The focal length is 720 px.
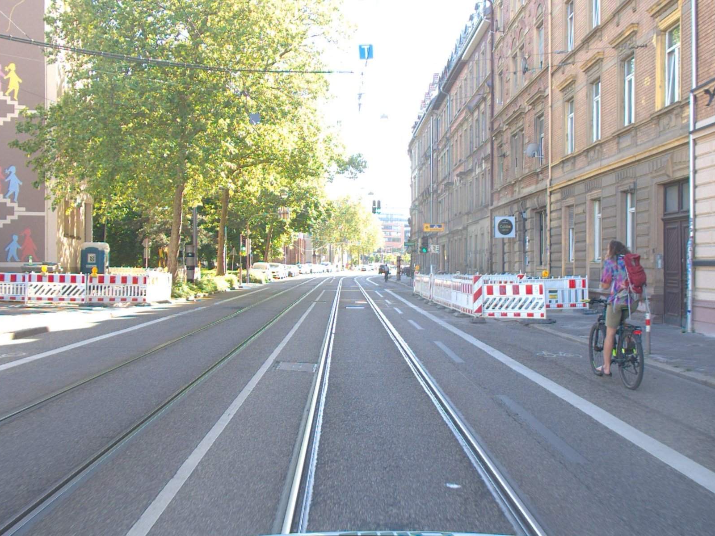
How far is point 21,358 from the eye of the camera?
11.5 metres

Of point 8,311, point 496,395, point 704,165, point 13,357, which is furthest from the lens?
point 8,311

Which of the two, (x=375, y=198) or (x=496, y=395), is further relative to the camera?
(x=375, y=198)

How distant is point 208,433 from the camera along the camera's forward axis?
6.49 meters

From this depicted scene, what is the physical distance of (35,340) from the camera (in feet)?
47.2

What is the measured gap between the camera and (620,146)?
20446 mm

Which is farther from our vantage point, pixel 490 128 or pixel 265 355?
pixel 490 128

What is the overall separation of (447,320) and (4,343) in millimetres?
10859

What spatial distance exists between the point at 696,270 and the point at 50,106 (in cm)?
2698

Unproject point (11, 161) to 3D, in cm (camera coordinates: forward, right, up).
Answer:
(3124, -1498, 440)

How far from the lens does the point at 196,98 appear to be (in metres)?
26.8

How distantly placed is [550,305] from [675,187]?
18.4ft

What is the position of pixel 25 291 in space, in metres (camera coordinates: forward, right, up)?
(25.21, -11.58, -0.77)

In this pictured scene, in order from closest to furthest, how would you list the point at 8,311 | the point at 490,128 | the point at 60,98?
the point at 8,311
the point at 60,98
the point at 490,128

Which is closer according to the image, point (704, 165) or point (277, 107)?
point (704, 165)

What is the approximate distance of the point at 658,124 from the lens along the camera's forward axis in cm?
1790

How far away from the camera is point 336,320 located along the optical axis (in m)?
19.9

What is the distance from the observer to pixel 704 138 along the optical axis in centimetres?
1564

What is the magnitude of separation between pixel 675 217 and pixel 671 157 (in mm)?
1440

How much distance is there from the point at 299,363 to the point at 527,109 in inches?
885

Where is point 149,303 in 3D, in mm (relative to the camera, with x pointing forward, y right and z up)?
(25909, -7481, -1230)

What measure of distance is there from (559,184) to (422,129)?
47575mm

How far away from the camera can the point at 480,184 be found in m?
41.4
